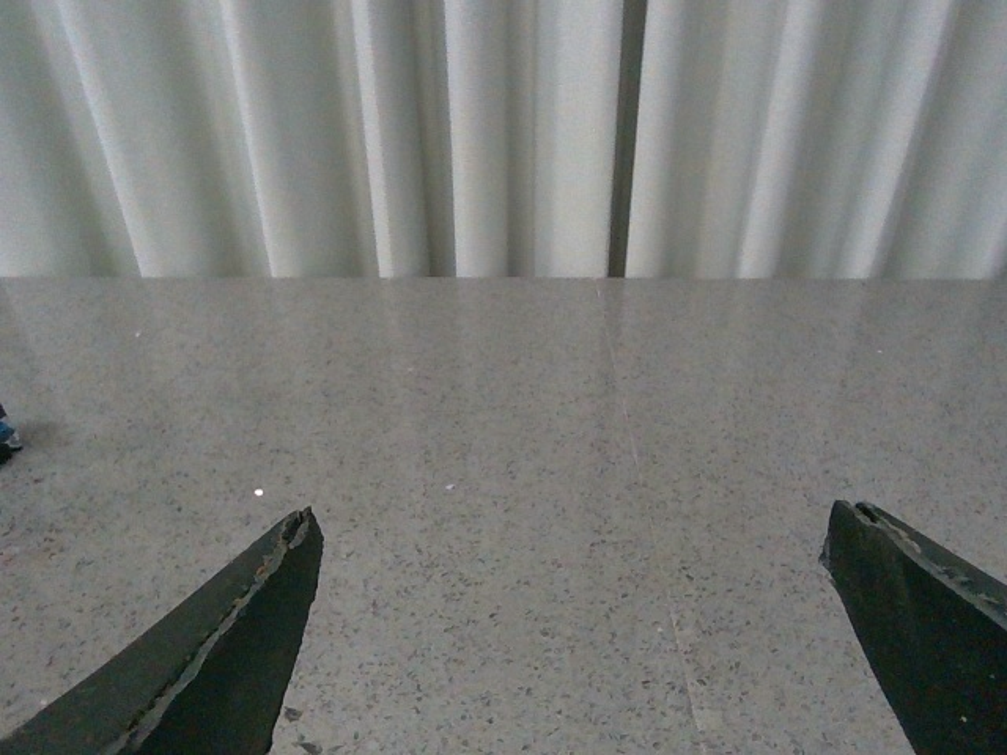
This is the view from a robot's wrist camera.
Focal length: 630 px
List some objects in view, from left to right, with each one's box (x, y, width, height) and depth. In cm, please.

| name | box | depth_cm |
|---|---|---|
| white curtain | [0, 0, 1007, 277] | 61.2 |
| blue and black object | [0, 404, 22, 60] | 39.3 |

